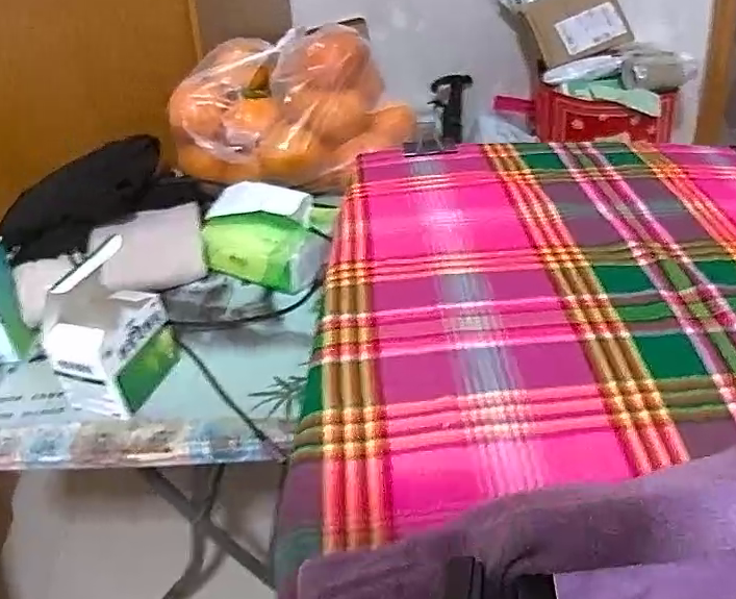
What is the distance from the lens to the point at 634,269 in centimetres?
40.5

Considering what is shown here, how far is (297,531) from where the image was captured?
27.1 centimetres

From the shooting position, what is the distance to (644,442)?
0.283 m

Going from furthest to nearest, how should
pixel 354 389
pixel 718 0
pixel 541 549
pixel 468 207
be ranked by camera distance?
pixel 718 0 > pixel 468 207 > pixel 354 389 > pixel 541 549

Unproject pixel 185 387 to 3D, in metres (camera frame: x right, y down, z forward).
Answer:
(-0.164, 0.072, 0.554)

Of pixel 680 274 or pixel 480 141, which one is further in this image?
pixel 480 141

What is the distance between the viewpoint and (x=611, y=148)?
0.578 m

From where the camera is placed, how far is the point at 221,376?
56.1 cm

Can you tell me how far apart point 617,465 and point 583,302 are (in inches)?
5.10

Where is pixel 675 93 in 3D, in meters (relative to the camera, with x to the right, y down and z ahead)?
(0.594, -0.443, 1.155)

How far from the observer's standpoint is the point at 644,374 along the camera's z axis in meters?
0.320

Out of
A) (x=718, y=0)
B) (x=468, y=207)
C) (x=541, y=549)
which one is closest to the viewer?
(x=541, y=549)

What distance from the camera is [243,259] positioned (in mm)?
663

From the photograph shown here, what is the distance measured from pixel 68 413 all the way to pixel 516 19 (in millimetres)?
1186

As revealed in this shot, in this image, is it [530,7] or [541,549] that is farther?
[530,7]

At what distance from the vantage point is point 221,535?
80.6 centimetres

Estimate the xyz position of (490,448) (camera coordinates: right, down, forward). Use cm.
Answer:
(5.8, 7.0, 29.4)

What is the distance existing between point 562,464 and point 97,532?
112.3 centimetres

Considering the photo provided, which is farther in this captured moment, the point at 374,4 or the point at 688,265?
the point at 374,4

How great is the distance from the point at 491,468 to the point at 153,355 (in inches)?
14.39

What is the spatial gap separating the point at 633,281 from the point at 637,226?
81 millimetres

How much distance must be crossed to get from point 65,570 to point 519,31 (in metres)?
1.439

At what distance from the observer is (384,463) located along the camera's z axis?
0.296m
